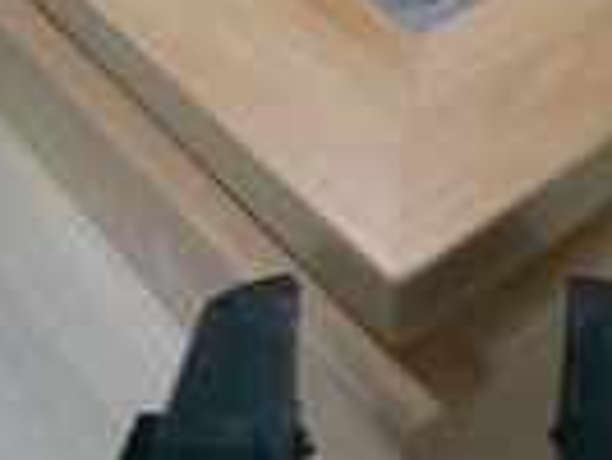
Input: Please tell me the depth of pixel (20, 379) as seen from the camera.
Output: About 8.4in
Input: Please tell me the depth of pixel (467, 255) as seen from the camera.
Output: About 4.3in
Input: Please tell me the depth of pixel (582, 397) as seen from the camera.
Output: About 3.7in
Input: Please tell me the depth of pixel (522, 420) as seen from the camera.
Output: About 4.8in
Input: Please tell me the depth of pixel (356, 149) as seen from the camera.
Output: About 4.5in
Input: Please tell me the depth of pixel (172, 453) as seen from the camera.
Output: About 2.8in
